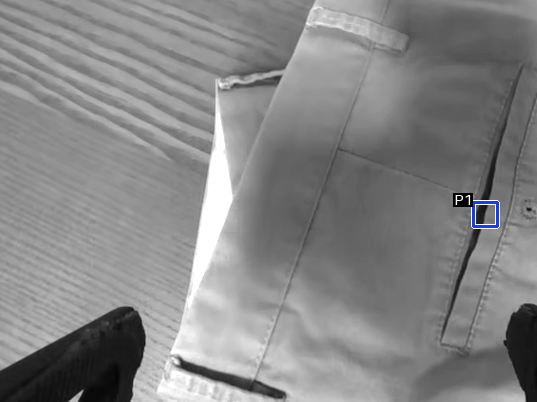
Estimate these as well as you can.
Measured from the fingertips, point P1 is 106 millimeters away.
